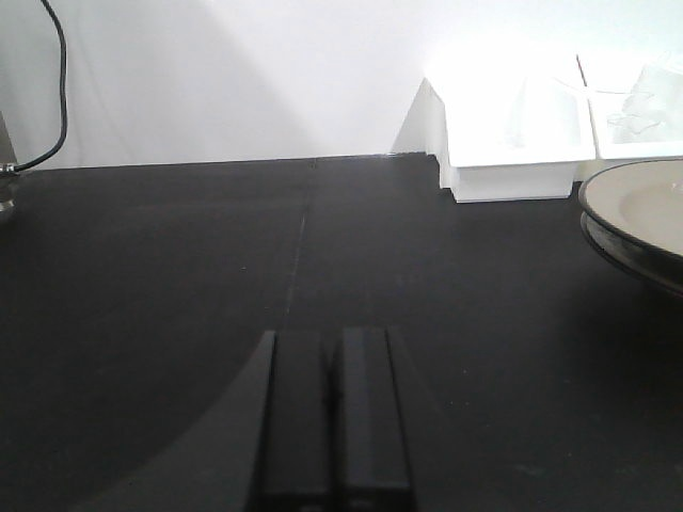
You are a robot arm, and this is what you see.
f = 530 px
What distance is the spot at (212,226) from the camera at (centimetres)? The spot at (212,226) sits about 61.5 cm away.
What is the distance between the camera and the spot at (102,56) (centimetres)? It's about 76.6 cm away.
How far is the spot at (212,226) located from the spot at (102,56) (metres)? They're about 0.348 m apart.
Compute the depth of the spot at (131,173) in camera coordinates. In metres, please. Around 0.802 m.
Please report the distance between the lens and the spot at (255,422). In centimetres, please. Roughly 8.1 cm.
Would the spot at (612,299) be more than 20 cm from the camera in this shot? Yes
